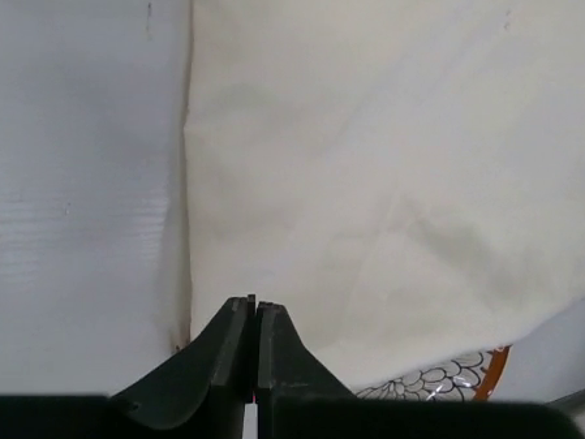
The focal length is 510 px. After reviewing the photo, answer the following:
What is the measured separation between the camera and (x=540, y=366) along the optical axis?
58.9cm

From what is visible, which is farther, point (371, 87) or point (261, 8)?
point (371, 87)

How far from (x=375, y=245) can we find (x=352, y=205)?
43 millimetres

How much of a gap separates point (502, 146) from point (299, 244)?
165 millimetres

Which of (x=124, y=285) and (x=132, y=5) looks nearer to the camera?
(x=132, y=5)

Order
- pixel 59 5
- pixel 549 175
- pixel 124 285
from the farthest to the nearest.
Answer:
pixel 549 175, pixel 124 285, pixel 59 5

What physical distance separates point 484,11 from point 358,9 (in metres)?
0.087

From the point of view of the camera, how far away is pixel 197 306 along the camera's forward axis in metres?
0.291

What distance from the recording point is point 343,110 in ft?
0.928

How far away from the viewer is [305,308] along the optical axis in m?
0.338

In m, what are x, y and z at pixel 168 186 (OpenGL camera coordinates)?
(-0.061, 0.016, -0.251)

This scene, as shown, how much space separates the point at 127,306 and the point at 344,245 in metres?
0.139

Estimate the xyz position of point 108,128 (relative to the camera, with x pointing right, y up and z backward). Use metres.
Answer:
(-0.081, 0.040, -0.225)

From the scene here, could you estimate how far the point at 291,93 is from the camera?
0.263 m

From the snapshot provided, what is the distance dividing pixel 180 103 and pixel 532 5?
0.730 ft

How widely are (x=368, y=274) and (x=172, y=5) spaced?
214mm

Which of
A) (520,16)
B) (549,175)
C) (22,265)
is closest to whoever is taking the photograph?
(22,265)

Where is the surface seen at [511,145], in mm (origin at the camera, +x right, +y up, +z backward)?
(153, 52, -368)

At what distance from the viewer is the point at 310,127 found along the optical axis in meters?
0.277

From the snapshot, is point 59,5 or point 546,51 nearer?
point 59,5

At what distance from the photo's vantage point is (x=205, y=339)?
0.107 metres

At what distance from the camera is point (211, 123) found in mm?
248

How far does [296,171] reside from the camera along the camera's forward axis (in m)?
0.285
